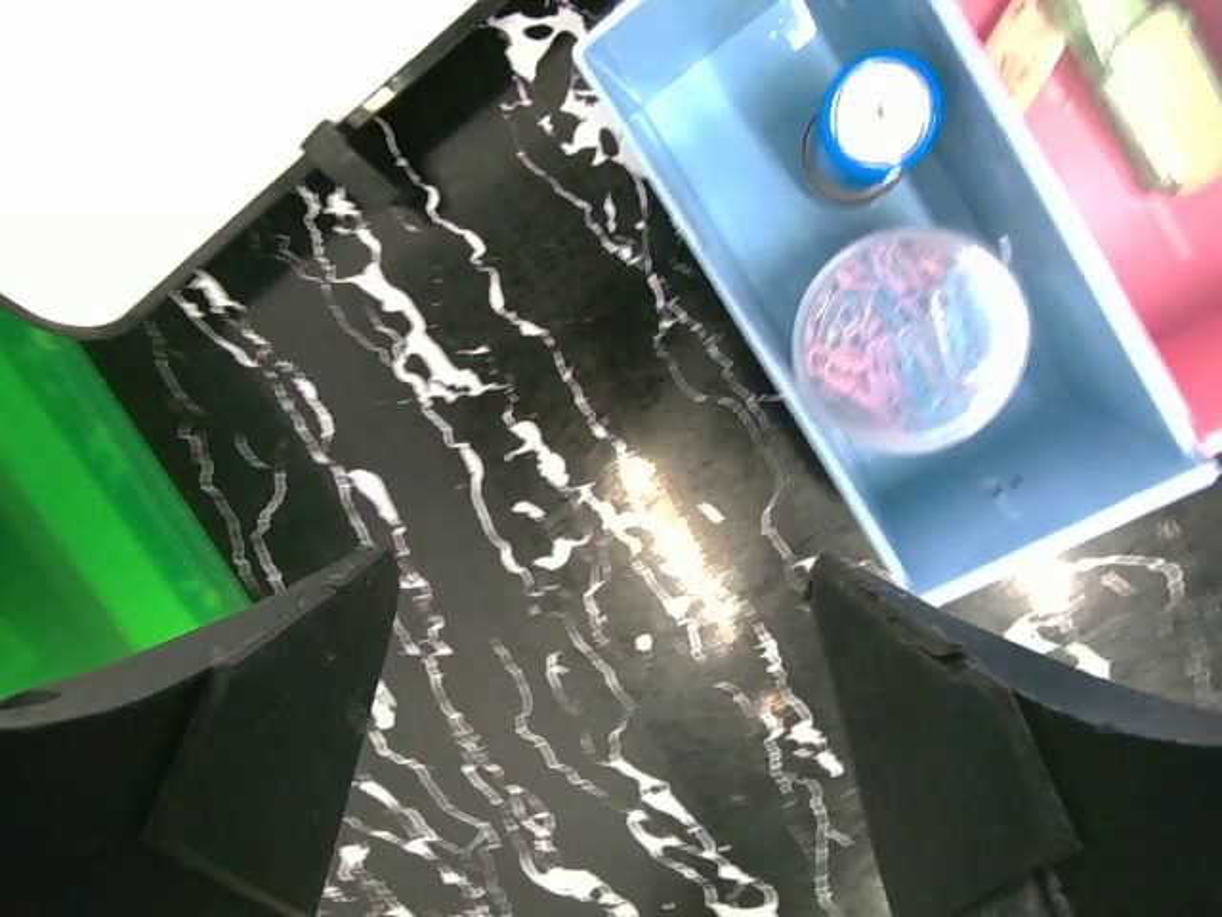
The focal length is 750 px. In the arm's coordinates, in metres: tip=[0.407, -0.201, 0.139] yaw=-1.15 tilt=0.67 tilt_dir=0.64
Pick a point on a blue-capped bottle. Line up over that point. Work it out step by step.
Blue-capped bottle: pixel (873, 119)
Spot straight below the gripper: (667, 447)
Error right in the picture ≈ 0.053 m
Error up in the picture ≈ 0.094 m
Picture right, in the arm's axes = (cos(yaw), sin(yaw)) = (cos(-1.15), sin(-1.15)) = (0.408, -0.913)
Picture up, in the arm's axes = (-sin(yaw), cos(yaw)) = (0.913, 0.408)
Move = error right × picture right + error up × picture up = 0.053 × (0.408, -0.913) + 0.094 × (0.913, 0.408) = (0.107, -0.010) m
Goal = tip + move = (0.407, -0.201) + (0.107, -0.010) = (0.514, -0.211) m
Length of the move = √(0.107² + (-0.010)²) = 0.107 m
Lined up before moving (within 0.02 m)? 0.107 ≥ 0.02, so no
